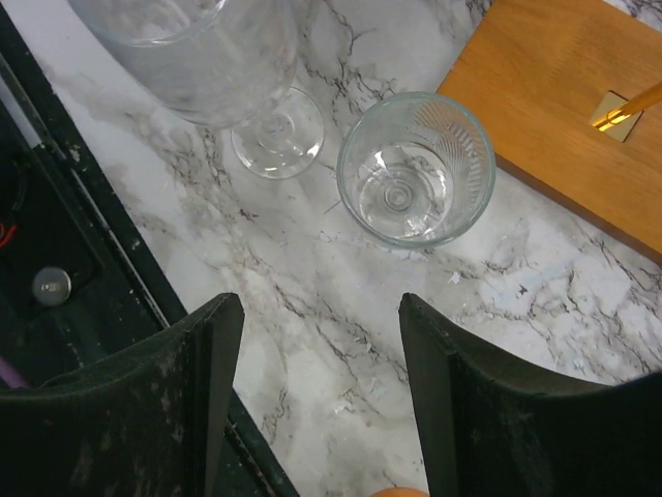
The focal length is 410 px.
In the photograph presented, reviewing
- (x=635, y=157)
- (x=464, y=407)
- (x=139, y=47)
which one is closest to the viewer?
(x=464, y=407)

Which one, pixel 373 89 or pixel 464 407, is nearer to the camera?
pixel 464 407

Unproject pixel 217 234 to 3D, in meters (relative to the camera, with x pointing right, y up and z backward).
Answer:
(-0.084, 0.012, -0.294)

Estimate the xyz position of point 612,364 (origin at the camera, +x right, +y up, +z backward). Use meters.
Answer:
(0.189, -0.077, -0.272)

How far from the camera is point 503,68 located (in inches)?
10.28

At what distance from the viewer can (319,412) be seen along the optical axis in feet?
0.940

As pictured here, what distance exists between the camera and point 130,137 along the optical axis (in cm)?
30.0

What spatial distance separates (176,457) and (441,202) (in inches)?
9.31

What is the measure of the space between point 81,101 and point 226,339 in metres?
0.276

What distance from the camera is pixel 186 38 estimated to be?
11.6 cm

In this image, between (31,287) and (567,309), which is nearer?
(567,309)

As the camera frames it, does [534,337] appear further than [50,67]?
No

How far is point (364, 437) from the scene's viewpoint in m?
0.284

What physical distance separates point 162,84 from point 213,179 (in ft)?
0.530

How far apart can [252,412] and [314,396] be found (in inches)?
1.84

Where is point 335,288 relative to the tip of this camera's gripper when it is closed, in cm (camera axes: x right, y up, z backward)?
(0.7, -0.6, -13.8)

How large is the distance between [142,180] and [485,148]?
24.3cm

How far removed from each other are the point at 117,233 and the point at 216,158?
0.307 ft

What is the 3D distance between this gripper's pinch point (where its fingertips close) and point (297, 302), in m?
0.142

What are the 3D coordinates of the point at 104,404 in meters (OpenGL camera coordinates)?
(-0.035, -0.024, -0.062)

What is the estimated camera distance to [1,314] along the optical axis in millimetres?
301

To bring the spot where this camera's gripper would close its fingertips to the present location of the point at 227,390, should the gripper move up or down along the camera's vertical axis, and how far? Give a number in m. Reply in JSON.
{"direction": "down", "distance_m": 0.024}

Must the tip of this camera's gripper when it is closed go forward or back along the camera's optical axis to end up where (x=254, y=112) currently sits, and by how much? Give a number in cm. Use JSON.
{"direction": "forward", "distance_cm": 2.0}

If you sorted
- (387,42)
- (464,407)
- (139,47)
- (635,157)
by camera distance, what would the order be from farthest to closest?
(387,42), (635,157), (139,47), (464,407)

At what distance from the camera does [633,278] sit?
0.272 m

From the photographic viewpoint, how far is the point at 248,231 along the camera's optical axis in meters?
0.292

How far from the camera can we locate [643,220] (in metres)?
0.254
